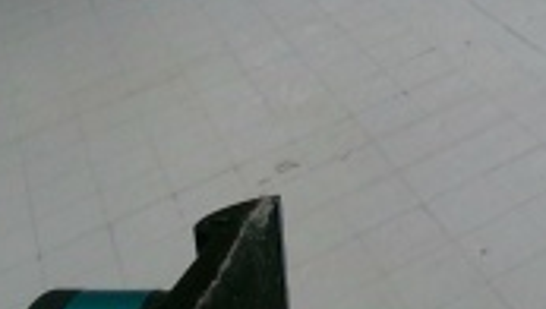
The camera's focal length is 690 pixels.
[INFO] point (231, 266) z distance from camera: 87 mm
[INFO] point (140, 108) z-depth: 308 mm
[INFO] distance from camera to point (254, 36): 332 mm
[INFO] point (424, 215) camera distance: 213 mm
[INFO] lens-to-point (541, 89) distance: 244 mm
